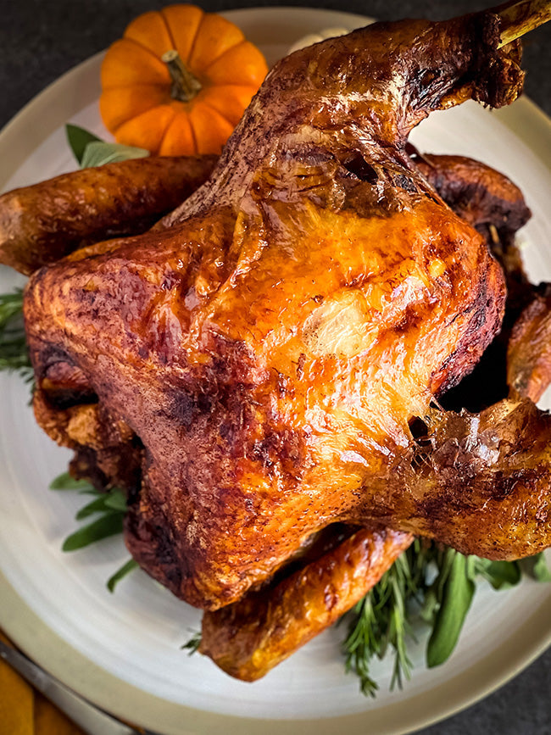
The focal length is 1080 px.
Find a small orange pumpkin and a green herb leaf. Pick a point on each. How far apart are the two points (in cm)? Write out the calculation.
Small orange pumpkin: at (179, 81), depth ≈ 53.3 cm
Green herb leaf: at (450, 608), depth ≈ 53.4 cm
Offset across the image ≈ 29.1 cm
Depth offset = 53.4 - 53.3 = 0.1 cm
Distance = √(offset across the image² + depth offset²) = √(29.1² + 0.1²) = 29.1 cm
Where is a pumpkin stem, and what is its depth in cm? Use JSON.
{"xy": [180, 77], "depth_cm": 53.1}
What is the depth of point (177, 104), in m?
0.545
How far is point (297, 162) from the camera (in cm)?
41.2
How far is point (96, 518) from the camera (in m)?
0.564
